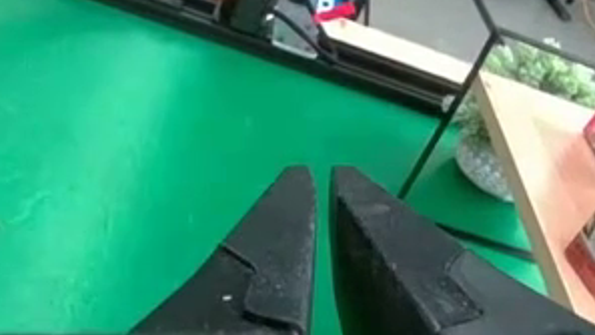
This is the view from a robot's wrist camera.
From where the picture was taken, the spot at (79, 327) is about fourteen inches away.
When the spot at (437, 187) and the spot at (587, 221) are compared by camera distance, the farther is the spot at (437, 187).
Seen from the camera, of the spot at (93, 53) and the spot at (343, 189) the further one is the spot at (93, 53).
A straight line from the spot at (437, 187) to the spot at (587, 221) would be eleven inches long.
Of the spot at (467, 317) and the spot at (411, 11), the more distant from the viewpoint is the spot at (411, 11).
